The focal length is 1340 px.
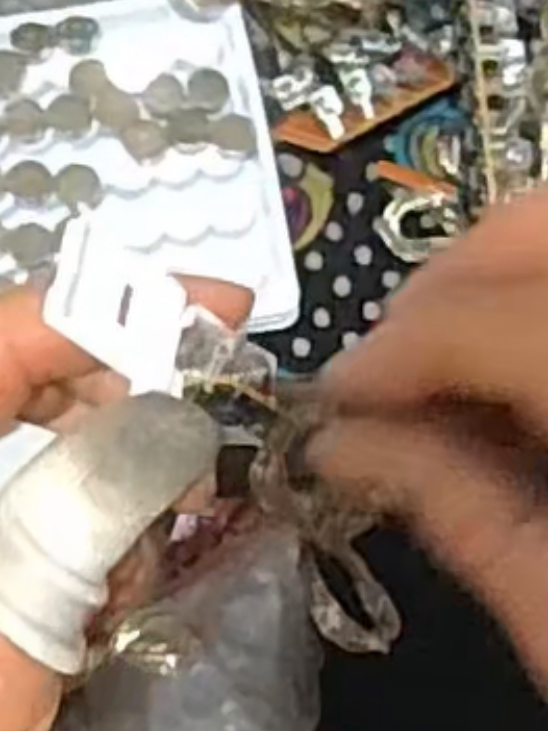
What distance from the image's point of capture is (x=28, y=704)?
23.0 centimetres

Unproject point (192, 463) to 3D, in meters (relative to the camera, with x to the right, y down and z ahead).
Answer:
(-0.014, 0.017, 0.230)

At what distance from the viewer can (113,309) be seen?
22.3 centimetres

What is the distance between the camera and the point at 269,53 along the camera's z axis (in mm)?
366

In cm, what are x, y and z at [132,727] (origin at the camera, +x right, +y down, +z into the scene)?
(-9.4, 24.1, 88.6)

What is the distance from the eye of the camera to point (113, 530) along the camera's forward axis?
0.232m

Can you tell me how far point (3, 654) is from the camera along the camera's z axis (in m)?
0.224

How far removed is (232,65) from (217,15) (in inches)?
0.61

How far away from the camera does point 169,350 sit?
0.230 m

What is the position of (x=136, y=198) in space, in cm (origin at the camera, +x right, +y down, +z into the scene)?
(-3.5, -4.2, 34.3)

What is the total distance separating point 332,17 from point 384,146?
0.132 feet

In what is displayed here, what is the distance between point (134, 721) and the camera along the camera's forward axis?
88.6 cm

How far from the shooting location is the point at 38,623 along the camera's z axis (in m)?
0.229

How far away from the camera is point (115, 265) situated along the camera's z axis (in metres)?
0.224
